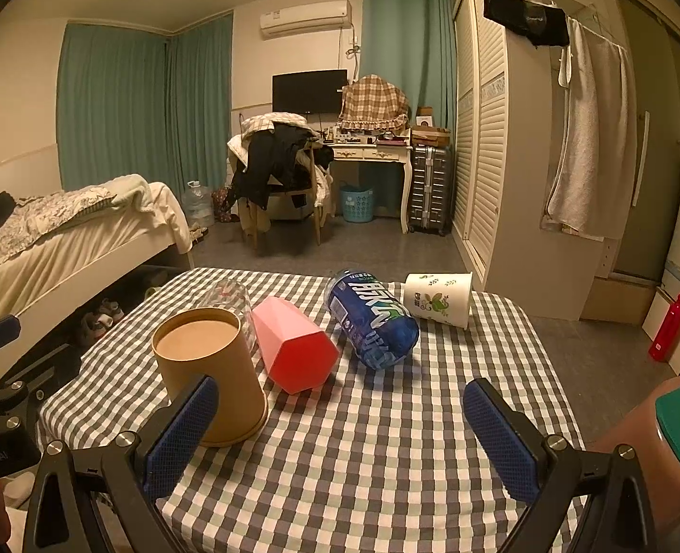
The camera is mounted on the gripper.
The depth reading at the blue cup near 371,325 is 25.9 cm.
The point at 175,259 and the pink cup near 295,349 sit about 171.6 cm from each other.
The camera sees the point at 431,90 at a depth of 215.7 cm.
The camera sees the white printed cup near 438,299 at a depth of 32.8 cm.
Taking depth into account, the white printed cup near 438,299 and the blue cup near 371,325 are 11.2 cm apart.
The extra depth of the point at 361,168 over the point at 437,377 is 229.5 cm.
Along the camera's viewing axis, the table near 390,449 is 20.1 cm out.
